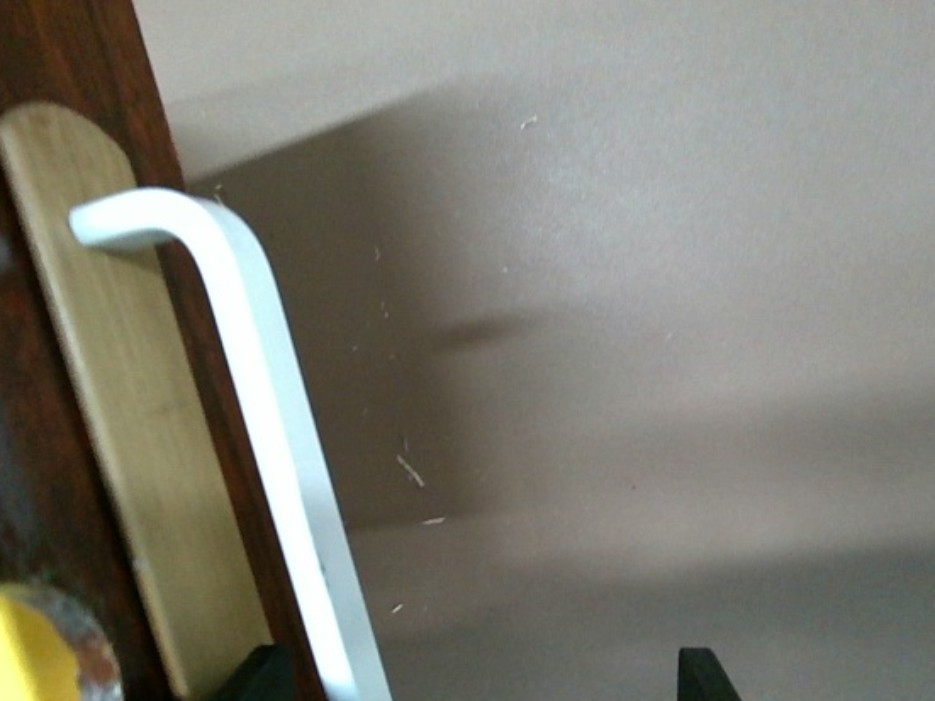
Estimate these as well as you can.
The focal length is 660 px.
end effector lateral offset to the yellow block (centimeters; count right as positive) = -7.8
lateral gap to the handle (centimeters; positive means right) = -6.3
